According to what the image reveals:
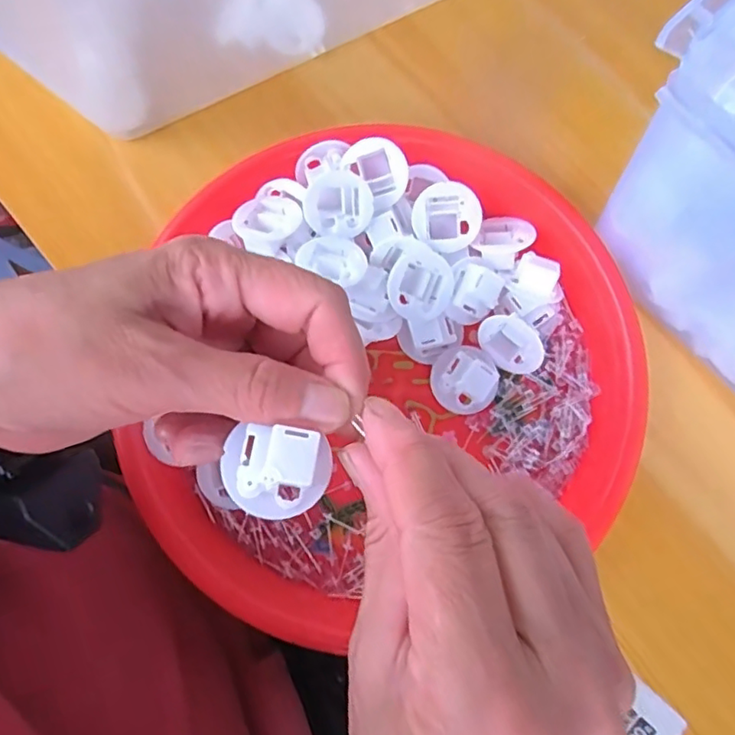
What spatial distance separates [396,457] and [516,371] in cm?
15.5

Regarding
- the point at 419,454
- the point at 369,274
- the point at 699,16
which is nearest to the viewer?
the point at 419,454

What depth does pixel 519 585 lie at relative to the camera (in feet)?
0.46

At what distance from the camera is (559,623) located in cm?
13.5

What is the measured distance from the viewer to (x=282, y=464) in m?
0.17

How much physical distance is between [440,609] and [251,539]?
0.561 ft

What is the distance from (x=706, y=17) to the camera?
6.95 inches

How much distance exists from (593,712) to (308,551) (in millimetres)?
174

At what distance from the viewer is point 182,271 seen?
18.1 cm

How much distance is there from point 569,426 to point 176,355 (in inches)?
7.73

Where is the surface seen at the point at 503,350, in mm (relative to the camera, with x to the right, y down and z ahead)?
(67, -8, 296)

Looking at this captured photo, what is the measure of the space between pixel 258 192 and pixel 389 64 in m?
0.12

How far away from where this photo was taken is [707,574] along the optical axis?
0.29 m

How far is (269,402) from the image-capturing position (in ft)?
0.57

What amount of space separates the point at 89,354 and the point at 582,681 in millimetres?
143

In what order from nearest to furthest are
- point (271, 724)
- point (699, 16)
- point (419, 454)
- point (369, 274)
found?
point (419, 454), point (699, 16), point (369, 274), point (271, 724)

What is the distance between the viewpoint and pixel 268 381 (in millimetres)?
174

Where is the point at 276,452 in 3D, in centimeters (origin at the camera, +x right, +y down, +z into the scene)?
(-2.6, 2.5, 17.3)

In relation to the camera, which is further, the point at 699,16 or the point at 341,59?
the point at 341,59

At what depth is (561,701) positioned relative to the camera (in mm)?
125

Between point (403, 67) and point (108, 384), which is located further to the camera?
point (403, 67)

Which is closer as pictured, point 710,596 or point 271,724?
point 710,596

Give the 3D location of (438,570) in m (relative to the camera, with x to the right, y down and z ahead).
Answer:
(0.016, 0.045, 0.134)
